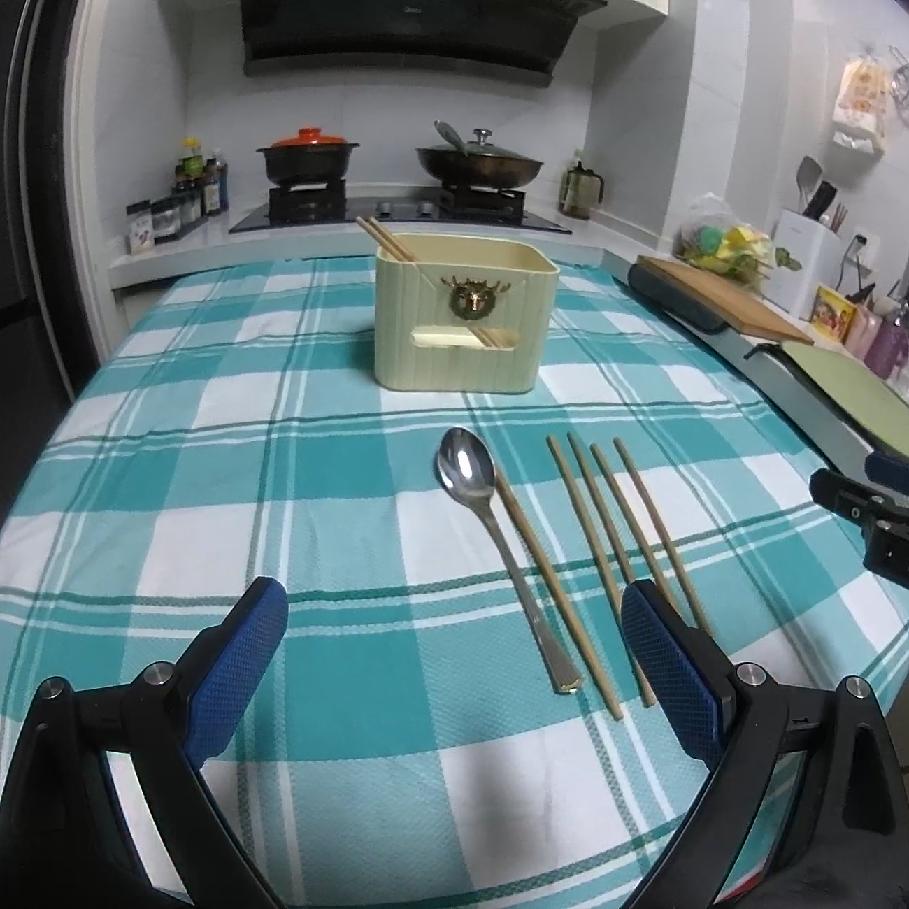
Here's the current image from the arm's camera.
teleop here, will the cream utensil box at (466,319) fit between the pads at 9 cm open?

no

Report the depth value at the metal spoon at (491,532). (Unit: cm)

27.6 cm

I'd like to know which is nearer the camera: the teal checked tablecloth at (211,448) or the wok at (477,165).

the teal checked tablecloth

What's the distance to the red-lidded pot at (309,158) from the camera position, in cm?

73.9 cm

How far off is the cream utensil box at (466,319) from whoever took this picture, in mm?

351 mm

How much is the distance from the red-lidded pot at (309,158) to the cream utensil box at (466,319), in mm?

746 mm

